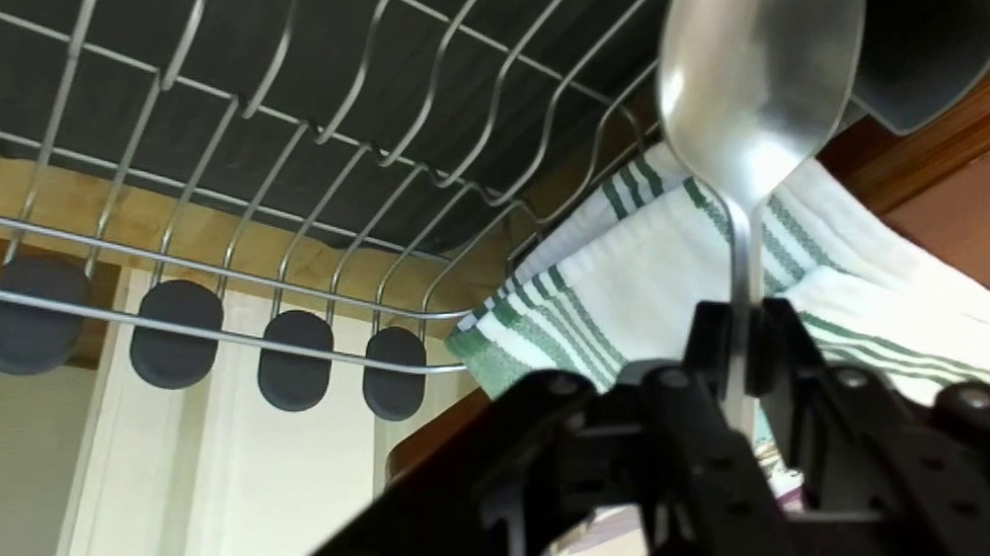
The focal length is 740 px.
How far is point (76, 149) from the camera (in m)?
0.360
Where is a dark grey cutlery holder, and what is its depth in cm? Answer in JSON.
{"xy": [933, 30], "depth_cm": 23.1}
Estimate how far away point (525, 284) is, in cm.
38.4
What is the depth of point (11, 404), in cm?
222.4
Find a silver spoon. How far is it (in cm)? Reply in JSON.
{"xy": [764, 30], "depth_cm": 15.6}
